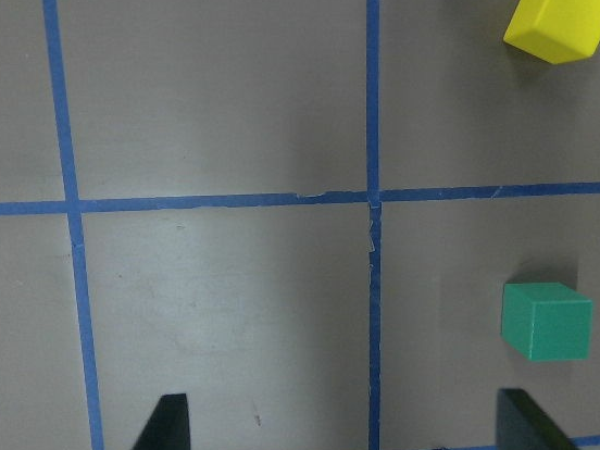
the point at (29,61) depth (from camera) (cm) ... 37.7
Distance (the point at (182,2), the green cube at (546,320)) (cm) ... 36.9
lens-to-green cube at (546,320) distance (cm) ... 39.1
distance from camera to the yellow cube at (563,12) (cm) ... 34.9
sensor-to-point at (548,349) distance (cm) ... 39.6
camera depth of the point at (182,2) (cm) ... 37.7
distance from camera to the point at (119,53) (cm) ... 38.1
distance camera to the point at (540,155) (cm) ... 41.8
